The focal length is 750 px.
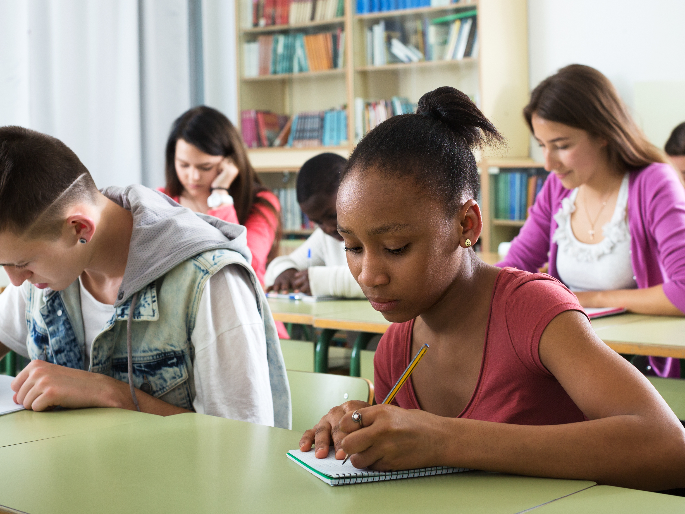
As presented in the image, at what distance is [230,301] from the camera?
4.44 feet

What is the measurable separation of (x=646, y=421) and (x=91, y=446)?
697mm

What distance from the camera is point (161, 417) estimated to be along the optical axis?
114 centimetres

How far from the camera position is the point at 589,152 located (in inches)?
84.3

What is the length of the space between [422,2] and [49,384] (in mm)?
4068

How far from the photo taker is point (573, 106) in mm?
2067

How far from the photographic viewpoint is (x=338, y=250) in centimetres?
292

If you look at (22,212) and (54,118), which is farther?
(54,118)

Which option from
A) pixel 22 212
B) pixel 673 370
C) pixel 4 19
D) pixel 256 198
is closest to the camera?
pixel 22 212

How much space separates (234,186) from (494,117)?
2.12m

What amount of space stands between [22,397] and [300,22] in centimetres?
435

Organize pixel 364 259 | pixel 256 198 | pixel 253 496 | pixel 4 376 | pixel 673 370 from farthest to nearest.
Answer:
pixel 256 198 > pixel 673 370 > pixel 4 376 > pixel 364 259 > pixel 253 496

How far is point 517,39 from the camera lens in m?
4.90

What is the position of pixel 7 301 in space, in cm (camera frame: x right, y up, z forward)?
(-71, -9, 158)

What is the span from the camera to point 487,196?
4661 mm

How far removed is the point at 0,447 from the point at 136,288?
15.4 inches

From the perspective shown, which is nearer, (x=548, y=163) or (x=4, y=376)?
(x=4, y=376)

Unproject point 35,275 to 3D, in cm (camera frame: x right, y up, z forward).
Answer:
(-53, -3, 129)

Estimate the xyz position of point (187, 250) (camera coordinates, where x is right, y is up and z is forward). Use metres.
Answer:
(-0.28, 0.01, 1.35)

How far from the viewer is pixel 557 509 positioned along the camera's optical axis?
725 millimetres

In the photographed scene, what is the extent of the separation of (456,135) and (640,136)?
53.1 inches

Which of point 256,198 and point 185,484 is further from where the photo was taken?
point 256,198

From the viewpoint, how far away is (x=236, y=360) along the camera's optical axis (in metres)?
1.32
